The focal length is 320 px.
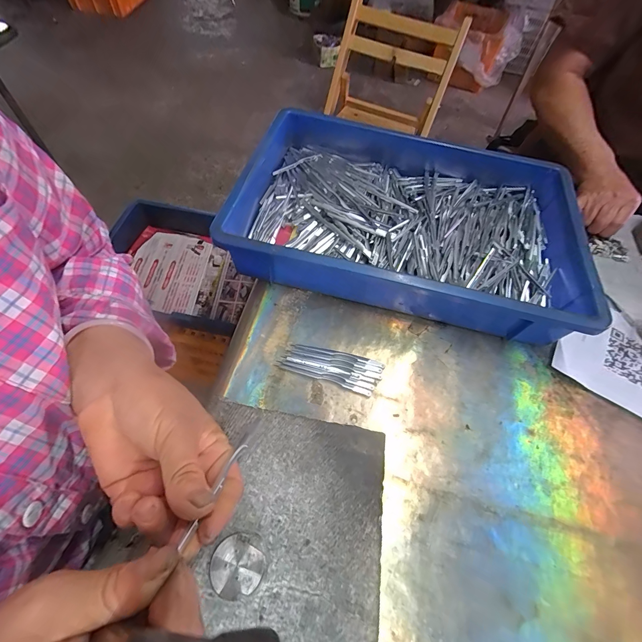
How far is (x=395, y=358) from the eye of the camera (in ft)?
1.225

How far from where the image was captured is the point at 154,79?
1.685 m

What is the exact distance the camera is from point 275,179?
47.2 cm

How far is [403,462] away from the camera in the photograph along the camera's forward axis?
1.036ft

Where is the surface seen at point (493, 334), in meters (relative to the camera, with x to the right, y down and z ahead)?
(0.213, 0.017, 0.393)

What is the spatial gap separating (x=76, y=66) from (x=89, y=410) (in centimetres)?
245.8

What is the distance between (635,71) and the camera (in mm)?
517

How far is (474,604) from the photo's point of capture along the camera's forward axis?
261 millimetres

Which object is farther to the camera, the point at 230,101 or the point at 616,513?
the point at 230,101

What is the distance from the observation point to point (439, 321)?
1.308 feet

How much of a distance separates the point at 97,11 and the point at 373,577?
272.3 centimetres

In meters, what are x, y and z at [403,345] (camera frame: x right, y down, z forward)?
(0.099, 0.030, 0.383)

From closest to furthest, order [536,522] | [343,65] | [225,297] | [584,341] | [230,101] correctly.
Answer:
[536,522], [584,341], [225,297], [343,65], [230,101]

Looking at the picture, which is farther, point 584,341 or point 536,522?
point 584,341

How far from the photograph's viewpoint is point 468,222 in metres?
0.448

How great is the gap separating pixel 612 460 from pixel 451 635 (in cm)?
23.8

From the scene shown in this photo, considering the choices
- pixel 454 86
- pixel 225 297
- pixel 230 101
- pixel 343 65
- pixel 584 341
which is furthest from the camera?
pixel 454 86

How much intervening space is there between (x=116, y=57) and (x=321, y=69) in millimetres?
1134

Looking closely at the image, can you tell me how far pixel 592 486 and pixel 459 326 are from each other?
0.201 m

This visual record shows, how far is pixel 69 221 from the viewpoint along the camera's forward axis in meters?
0.277

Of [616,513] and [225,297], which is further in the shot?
[225,297]

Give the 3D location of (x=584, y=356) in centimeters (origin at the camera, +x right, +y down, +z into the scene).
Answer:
(31.8, 4.3, 38.5)

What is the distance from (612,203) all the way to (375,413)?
1.583ft
